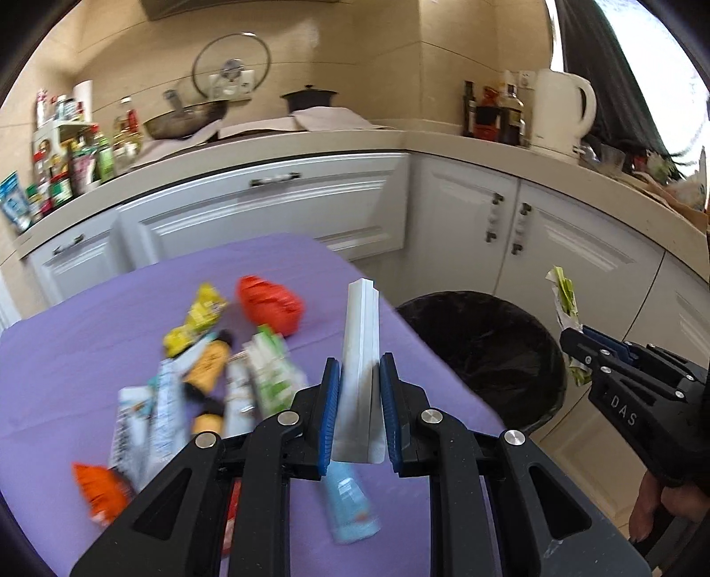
Question: Tell me the distance from the viewpoint to the light blue tube located at (351,506). (in millimetres)
Answer: 120mm.

Question: How far is the spot at (528,159) from where the picture was taken in millimetres?
Answer: 394mm.

Question: depth of the bin located at (488,351)
(in millimetres)
Answer: 424mm.

Question: How far is the spot at (353,208) from where the picture was taken in millimetres?
Answer: 705mm.

Question: Ranking the red crumpled bag located at (271,304) and the white pouch located at (360,346) by distance from the camera, which comes out farther?
Answer: The red crumpled bag.

Question: Give the 3D distance separating the bin located at (488,351) and the red crumpled bag located at (271,304). (in millimetres)
Answer: 368mm.

Question: What depth would a depth sensor at the camera report for the spot at (347,119) in millimetres?
Answer: 742mm.

Question: What's the camera's distance to the spot at (230,264) in millimetres?
Answer: 359mm.

